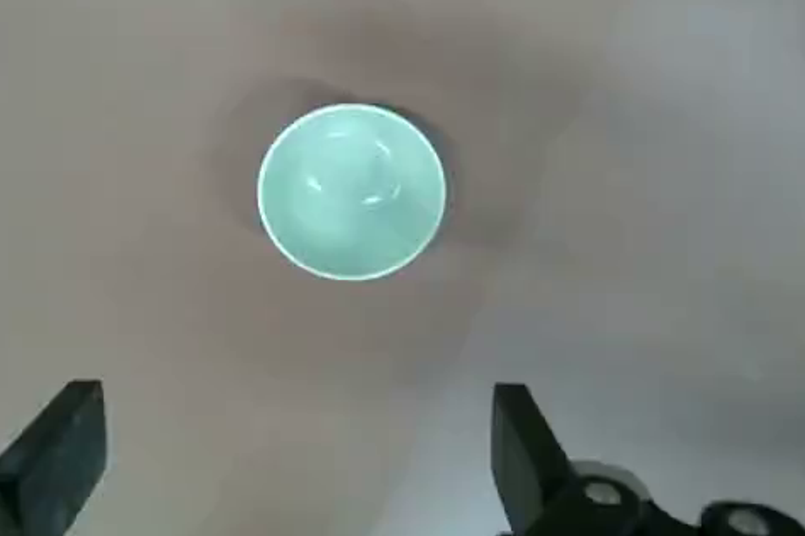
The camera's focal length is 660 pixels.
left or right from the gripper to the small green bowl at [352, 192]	Right
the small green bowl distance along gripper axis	31 centimetres
